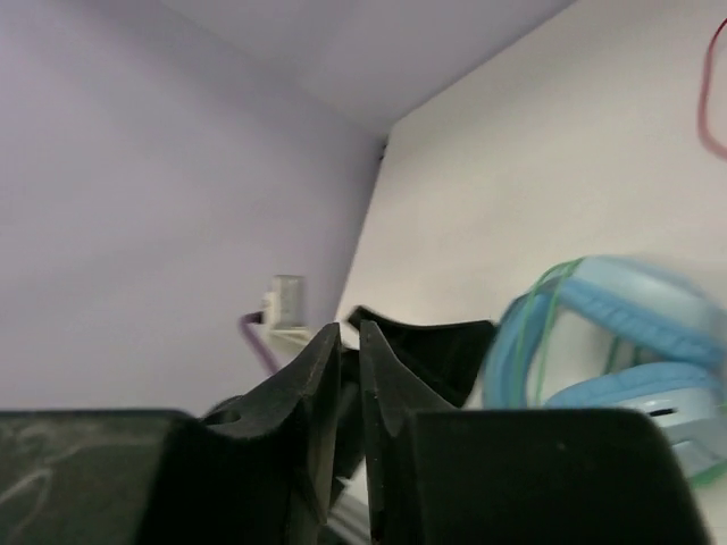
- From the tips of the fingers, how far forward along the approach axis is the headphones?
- approximately 9.7 cm
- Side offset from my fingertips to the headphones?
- right: 20.4 cm
